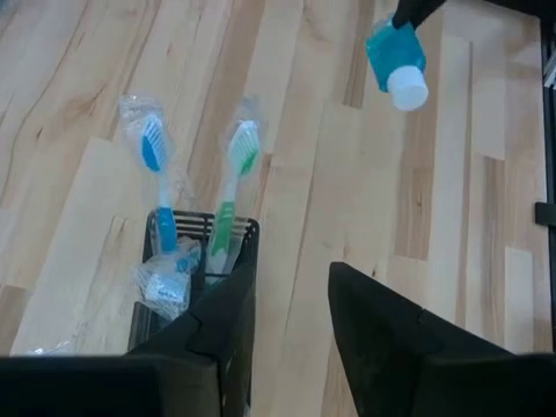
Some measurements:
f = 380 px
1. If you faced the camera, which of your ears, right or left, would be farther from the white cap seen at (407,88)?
right
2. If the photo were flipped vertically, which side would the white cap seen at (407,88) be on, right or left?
right
